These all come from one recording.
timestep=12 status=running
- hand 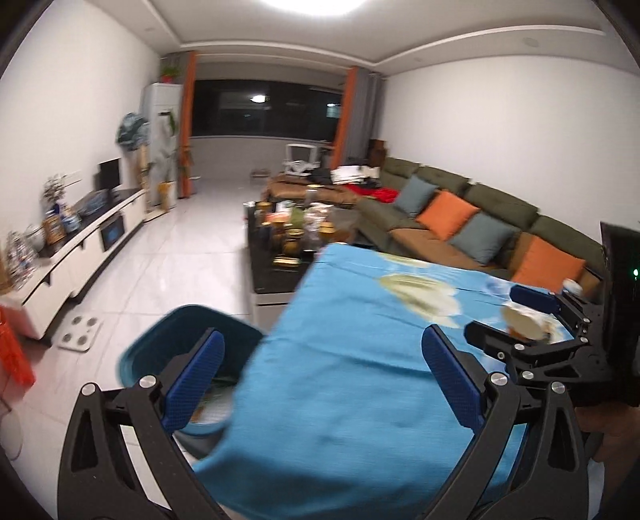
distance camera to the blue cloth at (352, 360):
261 mm
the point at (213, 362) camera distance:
93 mm
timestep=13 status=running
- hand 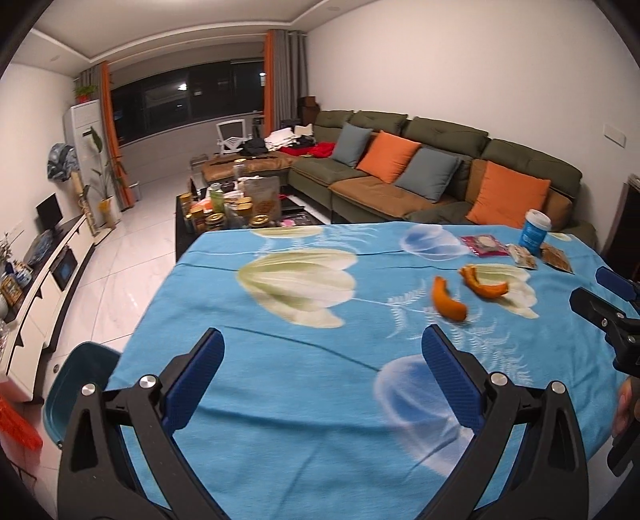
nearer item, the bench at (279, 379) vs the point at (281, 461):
The point at (281, 461)
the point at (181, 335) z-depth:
229 mm
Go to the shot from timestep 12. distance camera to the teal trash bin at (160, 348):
330 mm
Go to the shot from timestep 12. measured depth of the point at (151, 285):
1550 mm
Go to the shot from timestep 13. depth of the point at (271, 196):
1109 mm
